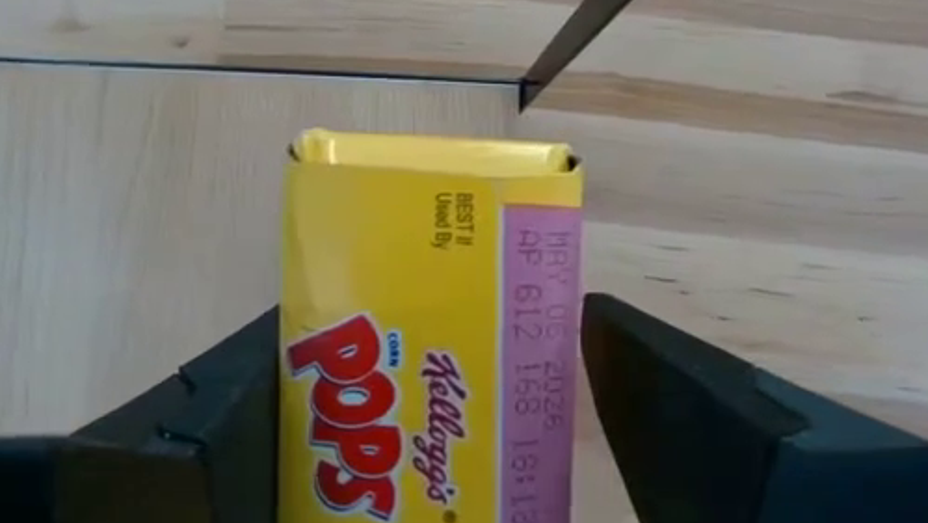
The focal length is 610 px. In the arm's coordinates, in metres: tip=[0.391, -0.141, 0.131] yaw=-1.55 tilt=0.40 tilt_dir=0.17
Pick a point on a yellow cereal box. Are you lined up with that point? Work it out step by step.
Yellow cereal box: at (432, 421)
Spot straight below the gripper: (457, 319)
Error right in the image ≈ -0.004 m
Error up in the image ≈ -0.010 m
Image right, in the arm's axes = (cos(yaw), sin(yaw)) = (cos(-1.55), sin(-1.55)) = (0.021, -1.000)
Image up, in the arm's axes = (-sin(yaw), cos(yaw)) = (1.000, 0.021)
Move = error right · image right + error up · image up = -0.004 · (0.021, -1.000) + (-0.010) · (1.000, 0.021) = (-0.010, 0.004) m
Target = tip + move = (0.391, -0.141) + (-0.010, 0.004) = (0.381, -0.137) m
Distance to move = √((-0.010)² + 0.004²) = 0.011 m
Lined up (within 0.02 m)? 0.011 < 0.02, so yes
